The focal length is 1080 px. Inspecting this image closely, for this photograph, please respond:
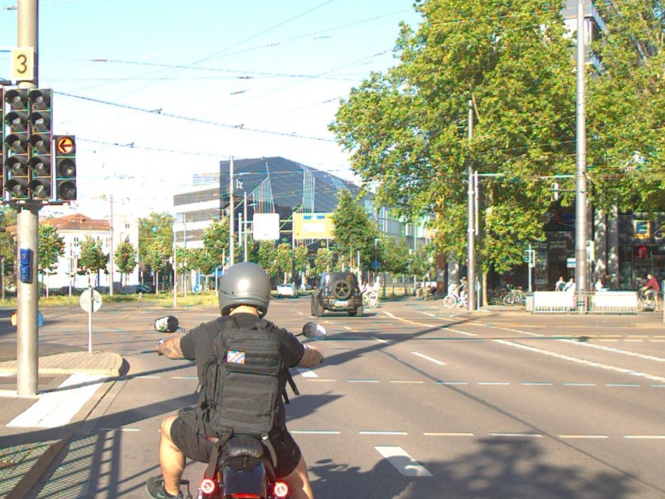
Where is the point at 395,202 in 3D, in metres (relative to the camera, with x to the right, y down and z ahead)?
(3.95, -2.79, 68.89)

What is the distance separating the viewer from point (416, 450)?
1004 cm

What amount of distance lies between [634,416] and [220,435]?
9059 mm

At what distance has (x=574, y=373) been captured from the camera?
750 inches

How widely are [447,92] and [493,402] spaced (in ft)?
198

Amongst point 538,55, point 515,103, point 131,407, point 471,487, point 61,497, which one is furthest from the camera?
point 515,103

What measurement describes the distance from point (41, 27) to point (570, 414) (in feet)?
26.8

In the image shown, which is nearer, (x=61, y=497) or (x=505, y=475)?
(x=61, y=497)

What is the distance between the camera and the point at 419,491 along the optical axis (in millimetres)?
8084

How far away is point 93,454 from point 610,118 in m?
58.7

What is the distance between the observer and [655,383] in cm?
1778

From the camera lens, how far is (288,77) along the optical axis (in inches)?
1058

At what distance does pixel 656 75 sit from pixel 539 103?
907cm

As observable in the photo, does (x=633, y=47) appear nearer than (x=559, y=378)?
No

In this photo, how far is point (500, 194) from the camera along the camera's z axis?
67.5 metres

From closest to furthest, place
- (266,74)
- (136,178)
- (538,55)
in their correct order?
(266,74) → (136,178) → (538,55)

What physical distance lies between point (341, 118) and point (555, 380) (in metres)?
49.1

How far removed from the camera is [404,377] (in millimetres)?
17746

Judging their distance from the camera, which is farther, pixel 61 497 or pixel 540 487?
pixel 540 487

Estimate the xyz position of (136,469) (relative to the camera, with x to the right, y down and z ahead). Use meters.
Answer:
(-1.60, 1.71, 8.68)

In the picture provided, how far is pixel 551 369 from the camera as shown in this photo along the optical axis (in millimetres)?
19792

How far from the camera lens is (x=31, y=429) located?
418 inches

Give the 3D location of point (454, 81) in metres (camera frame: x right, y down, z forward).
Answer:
(6.80, -9.04, 62.16)
